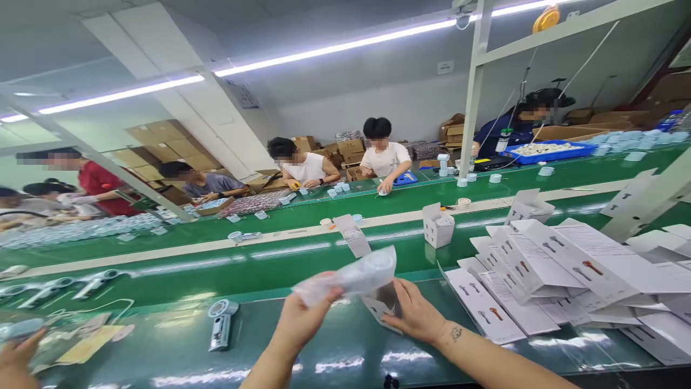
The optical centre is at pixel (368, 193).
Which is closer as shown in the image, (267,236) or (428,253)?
(428,253)

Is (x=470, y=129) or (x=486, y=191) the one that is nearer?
(x=470, y=129)

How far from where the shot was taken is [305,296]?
24.9cm

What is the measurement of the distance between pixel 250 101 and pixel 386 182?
390.0cm

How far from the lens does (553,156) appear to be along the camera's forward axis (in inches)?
46.42

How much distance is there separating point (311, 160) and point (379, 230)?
96.6 centimetres

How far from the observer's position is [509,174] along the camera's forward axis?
107.3cm

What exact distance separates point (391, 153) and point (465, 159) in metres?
0.550

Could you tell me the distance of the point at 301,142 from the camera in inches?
141.35

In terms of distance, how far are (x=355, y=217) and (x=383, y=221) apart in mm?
146

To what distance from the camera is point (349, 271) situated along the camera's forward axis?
301mm

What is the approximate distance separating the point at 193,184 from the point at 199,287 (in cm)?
164.9

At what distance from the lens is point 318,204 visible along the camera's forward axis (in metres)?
1.282

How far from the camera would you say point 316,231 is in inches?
35.99

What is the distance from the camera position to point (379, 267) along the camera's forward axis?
32.4 centimetres

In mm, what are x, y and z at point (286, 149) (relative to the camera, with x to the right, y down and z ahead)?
(-583, -419, 1215)

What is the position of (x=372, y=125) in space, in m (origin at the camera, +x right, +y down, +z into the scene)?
(0.028, -0.637, 1.197)

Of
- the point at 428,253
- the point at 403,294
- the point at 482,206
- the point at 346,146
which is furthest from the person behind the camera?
the point at 346,146

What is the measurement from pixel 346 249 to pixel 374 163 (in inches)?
41.29

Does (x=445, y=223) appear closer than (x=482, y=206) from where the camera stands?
Yes

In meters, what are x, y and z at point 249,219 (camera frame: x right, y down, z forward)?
(-0.940, 0.262, 1.349)

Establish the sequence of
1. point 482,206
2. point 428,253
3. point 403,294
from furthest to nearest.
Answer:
point 482,206, point 428,253, point 403,294

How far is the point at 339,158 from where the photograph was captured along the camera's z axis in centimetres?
366.5
